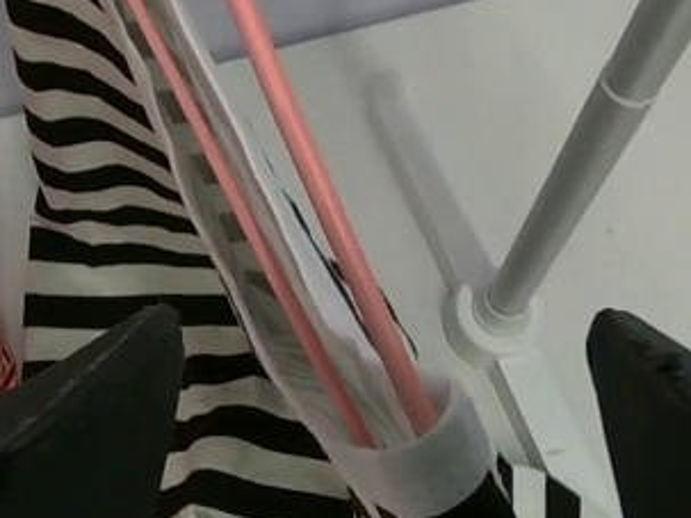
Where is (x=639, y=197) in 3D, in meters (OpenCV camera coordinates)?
(0.206, -0.043, 0.610)

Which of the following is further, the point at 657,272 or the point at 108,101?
the point at 657,272

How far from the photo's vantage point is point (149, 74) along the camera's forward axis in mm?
290

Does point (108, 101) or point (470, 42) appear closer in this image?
point (108, 101)

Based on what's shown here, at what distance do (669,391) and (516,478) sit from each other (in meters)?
0.415

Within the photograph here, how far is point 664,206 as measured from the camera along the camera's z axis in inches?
23.98

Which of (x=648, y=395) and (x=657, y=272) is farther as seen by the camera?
(x=657, y=272)

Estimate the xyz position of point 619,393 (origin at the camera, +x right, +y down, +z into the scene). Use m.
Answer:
(0.042, 0.021, 0.136)

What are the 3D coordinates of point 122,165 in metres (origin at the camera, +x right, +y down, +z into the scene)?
(-0.108, -0.046, 0.440)

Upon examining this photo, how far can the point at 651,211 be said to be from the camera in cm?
60.6

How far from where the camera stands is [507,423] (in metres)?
0.528

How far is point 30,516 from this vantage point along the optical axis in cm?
9.3

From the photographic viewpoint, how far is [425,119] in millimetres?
613

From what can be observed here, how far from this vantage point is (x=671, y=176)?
62.0 centimetres

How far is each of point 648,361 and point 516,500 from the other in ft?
1.333

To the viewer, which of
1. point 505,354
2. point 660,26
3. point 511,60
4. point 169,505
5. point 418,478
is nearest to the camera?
point 418,478

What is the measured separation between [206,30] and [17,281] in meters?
0.202

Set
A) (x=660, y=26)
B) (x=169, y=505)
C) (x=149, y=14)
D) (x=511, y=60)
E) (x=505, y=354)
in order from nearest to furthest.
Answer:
(x=149, y=14) → (x=660, y=26) → (x=169, y=505) → (x=505, y=354) → (x=511, y=60)

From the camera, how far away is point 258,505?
1.622 feet

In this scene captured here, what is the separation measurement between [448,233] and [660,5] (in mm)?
302

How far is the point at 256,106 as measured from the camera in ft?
2.020

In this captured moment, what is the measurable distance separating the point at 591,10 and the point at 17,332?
0.478m

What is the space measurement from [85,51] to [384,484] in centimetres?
25.6
